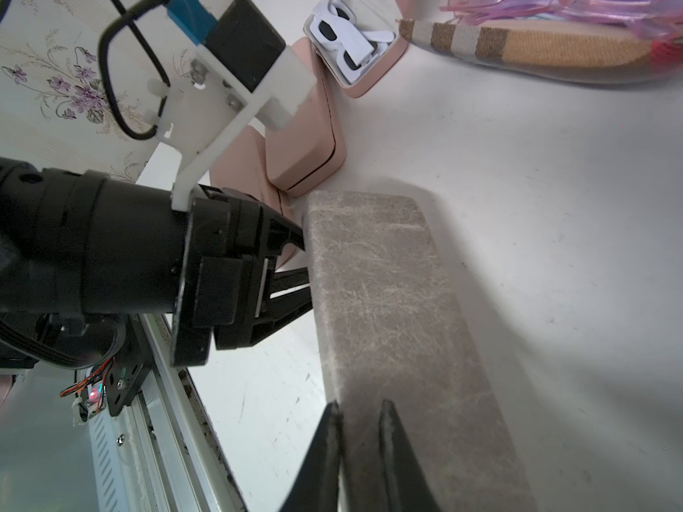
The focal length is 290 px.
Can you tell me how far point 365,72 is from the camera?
0.244m

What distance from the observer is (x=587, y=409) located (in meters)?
0.114

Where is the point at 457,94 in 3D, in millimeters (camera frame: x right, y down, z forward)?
(80, -103, 193)

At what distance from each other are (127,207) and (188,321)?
51 mm

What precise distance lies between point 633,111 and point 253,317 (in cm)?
20.7

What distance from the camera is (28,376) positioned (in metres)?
0.522

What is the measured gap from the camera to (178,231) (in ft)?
0.427

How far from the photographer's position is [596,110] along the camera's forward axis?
14.3 cm

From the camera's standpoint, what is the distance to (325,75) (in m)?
0.278

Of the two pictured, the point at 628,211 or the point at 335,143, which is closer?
the point at 628,211

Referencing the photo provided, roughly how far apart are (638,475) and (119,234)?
0.218 metres

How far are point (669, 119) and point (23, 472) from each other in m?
0.728

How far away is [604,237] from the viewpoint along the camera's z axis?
0.126 m

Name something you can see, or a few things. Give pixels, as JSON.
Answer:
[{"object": "grey glasses case", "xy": [386, 287]}]

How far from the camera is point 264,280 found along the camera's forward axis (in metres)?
0.148

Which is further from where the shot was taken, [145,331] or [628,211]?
[145,331]

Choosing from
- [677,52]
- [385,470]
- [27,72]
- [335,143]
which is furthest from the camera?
[27,72]

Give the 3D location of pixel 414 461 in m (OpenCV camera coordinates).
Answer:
(0.016, 0.042, 0.063)
